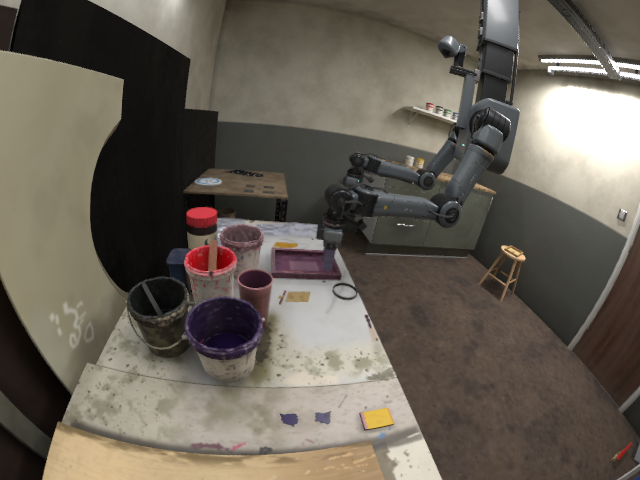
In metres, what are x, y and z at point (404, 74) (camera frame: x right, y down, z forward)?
(0.902, -1.766, 2.296)

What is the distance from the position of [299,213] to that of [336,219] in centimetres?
213.5

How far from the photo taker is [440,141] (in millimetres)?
2700

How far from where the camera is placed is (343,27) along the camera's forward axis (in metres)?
1.992

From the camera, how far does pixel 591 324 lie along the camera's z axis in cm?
126.1

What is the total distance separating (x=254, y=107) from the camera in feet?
7.383

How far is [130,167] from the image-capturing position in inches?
30.24

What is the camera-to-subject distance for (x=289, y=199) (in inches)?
107.87

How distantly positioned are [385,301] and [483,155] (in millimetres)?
1441

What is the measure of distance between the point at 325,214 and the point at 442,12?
227.1 centimetres

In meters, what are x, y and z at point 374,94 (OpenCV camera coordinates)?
(0.562, -1.501, 2.366)

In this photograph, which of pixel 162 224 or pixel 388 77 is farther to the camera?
pixel 388 77

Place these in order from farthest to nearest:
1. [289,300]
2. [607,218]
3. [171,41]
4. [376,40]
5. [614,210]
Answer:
[376,40]
[607,218]
[614,210]
[171,41]
[289,300]

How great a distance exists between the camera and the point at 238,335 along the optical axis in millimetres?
516

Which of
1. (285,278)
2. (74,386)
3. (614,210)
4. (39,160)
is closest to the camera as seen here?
(39,160)

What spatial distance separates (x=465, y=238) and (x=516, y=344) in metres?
1.416

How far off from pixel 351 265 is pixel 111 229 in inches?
76.78

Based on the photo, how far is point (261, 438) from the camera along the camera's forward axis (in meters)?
0.343

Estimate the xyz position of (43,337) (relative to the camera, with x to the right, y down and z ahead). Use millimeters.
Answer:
(-521, 184, 265)

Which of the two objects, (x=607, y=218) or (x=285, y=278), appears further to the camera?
(x=607, y=218)

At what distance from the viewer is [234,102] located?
2.190 metres

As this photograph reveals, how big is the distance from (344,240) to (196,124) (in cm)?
186.9

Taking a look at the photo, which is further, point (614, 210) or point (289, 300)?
point (614, 210)
